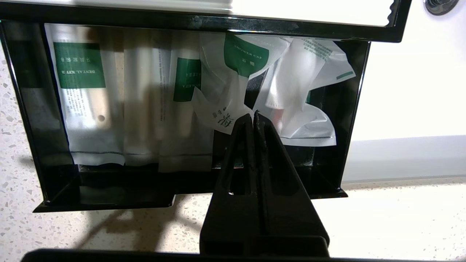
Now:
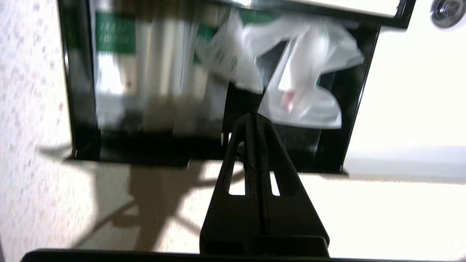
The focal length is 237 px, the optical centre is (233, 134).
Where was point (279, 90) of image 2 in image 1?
[266, 108]
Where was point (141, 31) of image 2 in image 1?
[109, 62]
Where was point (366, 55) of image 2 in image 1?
[358, 67]
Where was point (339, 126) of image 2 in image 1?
[334, 142]
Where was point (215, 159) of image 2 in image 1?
[204, 192]
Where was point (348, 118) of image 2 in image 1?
[343, 133]
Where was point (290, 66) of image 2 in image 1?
[276, 83]
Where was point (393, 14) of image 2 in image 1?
[385, 24]
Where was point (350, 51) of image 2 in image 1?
[341, 65]
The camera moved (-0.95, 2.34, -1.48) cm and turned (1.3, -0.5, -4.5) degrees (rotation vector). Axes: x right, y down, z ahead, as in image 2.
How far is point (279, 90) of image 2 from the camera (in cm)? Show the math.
Match in image 1: (266, 108)
Lens distortion: small
Without the rotation = (266, 108) rotated by (-1.3, 0.5, 4.5) degrees = (270, 116)
Shift in y = 116 - 90 = 26 px
Pixels from centre = 116 - 134 = -18 px
Depth = (focal length · move down - pixels from centre · move ahead) / shift = (237 · 2.34 - (-18) · (-1.48)) / 26 = (554.58 - 26.64) / 26 = 527.94 / 26 = 20.3 cm
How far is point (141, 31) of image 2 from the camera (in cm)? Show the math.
Match in image 1: (109, 62)
Lens distortion: small
Without the rotation = (109, 62) rotated by (-1.3, 0.5, 4.5) degrees = (118, 59)
Shift in y = 59 - 31 = 28 px
Pixels from centre = 59 - 134 = -75 px
Depth = (focal length · move down - pixels from centre · move ahead) / shift = (237 · 2.34 - (-75) · (-1.48)) / 28 = (554.58 - 111) / 28 = 443.58 / 28 = 15.8 cm
